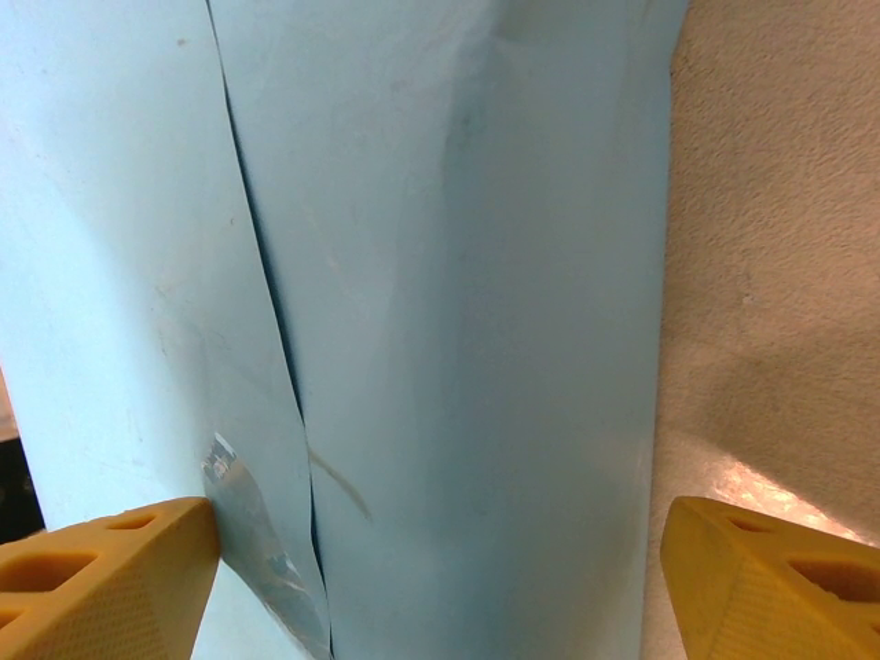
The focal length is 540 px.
According to the wrist camera, the paper at (454,274) sits relative to the claw's center line at 46 millimeters up.
The distance from the camera to the paper at (454,274) is 74 millimeters.
